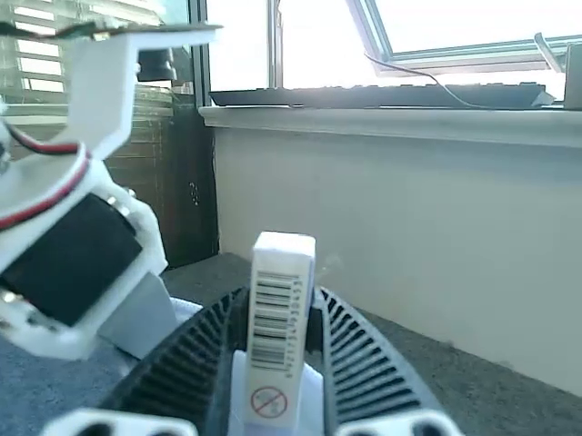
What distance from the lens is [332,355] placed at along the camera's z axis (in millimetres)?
97

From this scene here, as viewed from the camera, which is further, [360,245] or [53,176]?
[360,245]

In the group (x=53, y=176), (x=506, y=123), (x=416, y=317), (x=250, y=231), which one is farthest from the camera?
(x=250, y=231)

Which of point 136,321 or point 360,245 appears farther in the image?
point 360,245

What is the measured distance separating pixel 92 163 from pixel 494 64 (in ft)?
2.527

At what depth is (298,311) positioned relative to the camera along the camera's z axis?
0.117 meters

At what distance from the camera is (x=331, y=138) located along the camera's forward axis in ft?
1.721

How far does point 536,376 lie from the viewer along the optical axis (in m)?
0.416

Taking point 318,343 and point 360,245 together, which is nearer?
point 318,343

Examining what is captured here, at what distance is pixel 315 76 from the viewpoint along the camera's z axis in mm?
777

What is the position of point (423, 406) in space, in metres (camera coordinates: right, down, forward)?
(0.023, 0.036, 0.080)

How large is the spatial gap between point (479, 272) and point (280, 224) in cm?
29.2

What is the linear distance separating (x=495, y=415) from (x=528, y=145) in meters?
0.246

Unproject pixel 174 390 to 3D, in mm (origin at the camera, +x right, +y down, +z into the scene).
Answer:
(-26, 35, 84)

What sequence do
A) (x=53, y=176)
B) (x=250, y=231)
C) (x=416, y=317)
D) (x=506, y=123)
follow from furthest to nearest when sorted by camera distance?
(x=250, y=231)
(x=416, y=317)
(x=506, y=123)
(x=53, y=176)

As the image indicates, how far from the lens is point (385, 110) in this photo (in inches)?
17.20

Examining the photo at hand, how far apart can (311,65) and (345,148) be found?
1.069ft

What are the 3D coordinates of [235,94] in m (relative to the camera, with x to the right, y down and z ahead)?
(-0.099, -0.183, 0.607)

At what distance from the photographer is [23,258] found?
0.348 ft

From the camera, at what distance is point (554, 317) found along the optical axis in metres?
0.394

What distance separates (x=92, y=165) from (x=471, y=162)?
37.4 centimetres

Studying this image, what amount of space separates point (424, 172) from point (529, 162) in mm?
103

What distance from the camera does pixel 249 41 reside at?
716 millimetres
